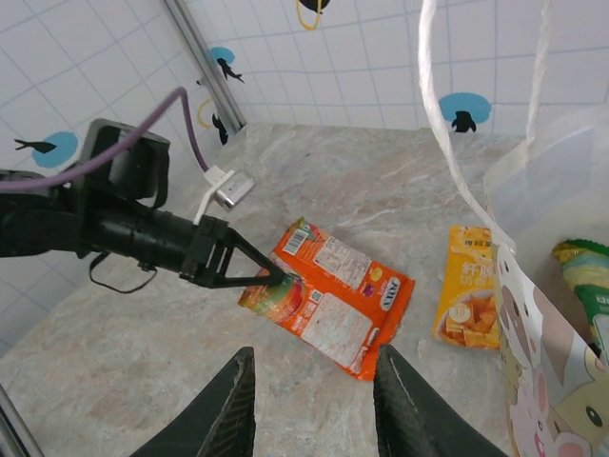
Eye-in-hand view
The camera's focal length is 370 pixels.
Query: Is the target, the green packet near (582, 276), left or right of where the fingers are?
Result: Right
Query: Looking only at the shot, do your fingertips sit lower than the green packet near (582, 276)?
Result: Yes
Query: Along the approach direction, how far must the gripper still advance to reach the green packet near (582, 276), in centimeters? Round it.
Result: 10 centimeters
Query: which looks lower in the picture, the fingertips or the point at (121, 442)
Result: The point at (121, 442)
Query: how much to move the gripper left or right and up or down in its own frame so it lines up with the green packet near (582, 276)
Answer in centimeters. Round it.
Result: 14 centimeters to the right / 4 centimeters down
